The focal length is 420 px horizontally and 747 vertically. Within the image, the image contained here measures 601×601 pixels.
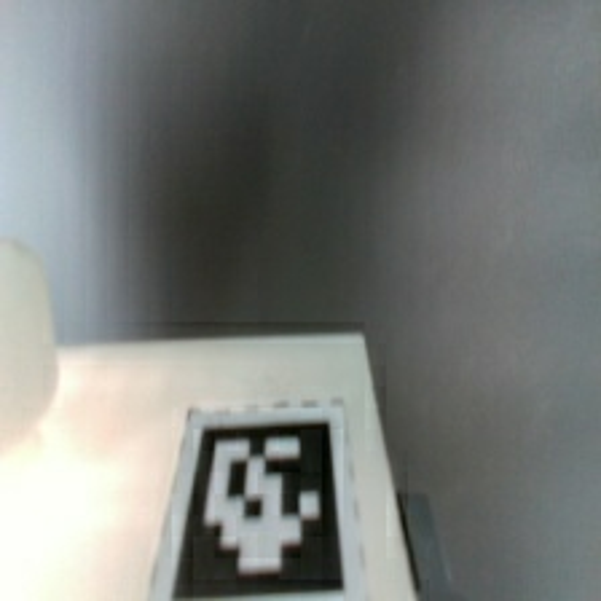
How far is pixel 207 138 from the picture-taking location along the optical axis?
121 millimetres

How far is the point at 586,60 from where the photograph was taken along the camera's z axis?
4.71 inches

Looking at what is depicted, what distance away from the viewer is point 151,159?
0.122 meters

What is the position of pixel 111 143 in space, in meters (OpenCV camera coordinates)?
(-0.055, -0.024, 0.120)

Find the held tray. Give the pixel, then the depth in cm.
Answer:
(162, 403), 9.4 cm

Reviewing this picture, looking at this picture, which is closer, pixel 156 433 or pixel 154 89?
pixel 156 433

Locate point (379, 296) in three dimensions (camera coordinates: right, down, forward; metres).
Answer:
(0.024, 0.000, 0.135)

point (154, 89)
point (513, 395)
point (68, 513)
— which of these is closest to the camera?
point (68, 513)

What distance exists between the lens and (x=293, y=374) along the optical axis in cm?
10.0

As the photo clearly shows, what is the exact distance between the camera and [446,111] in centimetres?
12.2

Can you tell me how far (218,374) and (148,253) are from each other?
0.142 feet

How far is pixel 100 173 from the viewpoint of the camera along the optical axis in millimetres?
122

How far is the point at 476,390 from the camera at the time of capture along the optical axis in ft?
0.472

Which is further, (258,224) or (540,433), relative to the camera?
(540,433)

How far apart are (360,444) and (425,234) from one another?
0.182 feet

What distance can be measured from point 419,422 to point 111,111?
11.1cm

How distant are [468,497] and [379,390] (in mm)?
43

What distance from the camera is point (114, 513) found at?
0.078 metres
